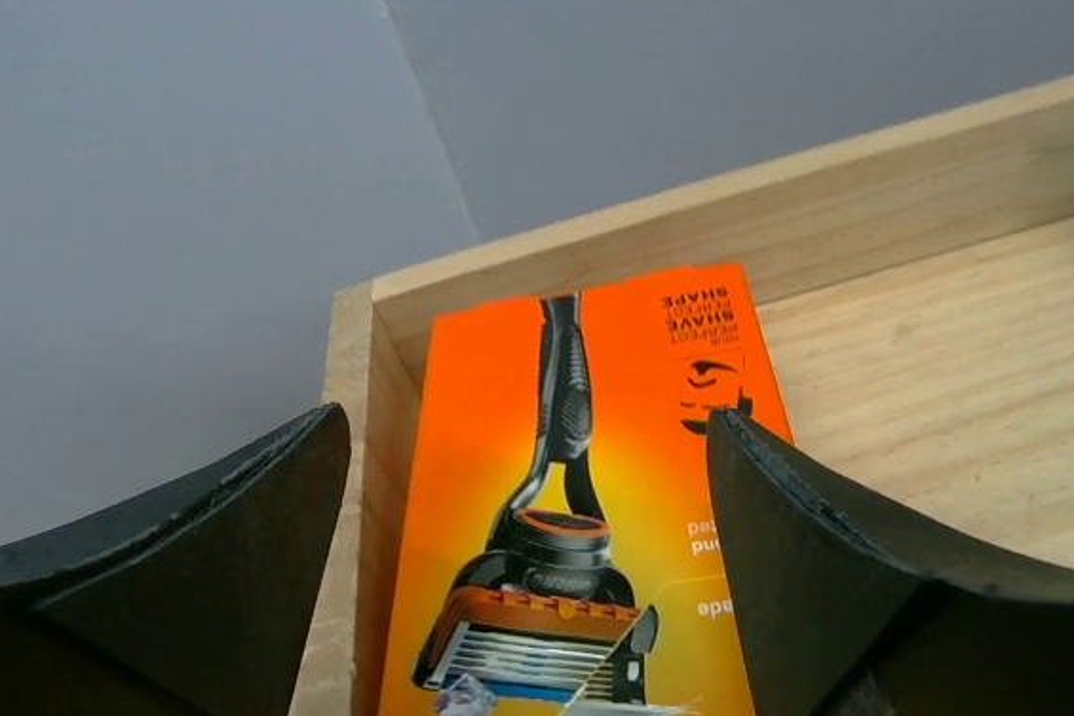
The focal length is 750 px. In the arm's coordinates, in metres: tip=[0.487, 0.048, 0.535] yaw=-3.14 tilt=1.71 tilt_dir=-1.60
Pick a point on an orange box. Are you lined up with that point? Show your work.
Orange box: at (565, 646)
Spot straight below the gripper: (569, 530)
Offset right in the image ≈ -0.002 m
Offset up in the image ≈ -0.027 m
Image right, in the arm's axes = (cos(yaw), sin(yaw)) = (cos(-3.14), sin(-3.14)) = (-1.000, -0.002)
Image up, in the arm's axes = (-sin(yaw), cos(yaw)) = (0.002, -1.000)
Move = offset right * image right + offset up * image up = -0.002 * (-1.000, -0.002) + (-0.027) * (0.002, -1.000) = (0.002, 0.027) m
Target = tip + move = (0.487, 0.048) + (0.002, 0.027) = (0.489, 0.075) m
Distance to move = sqrt(0.002^2 + 0.027^2) = 0.027 m
Lined up (within 0.02 m)? 0.027 >= 0.02, so no
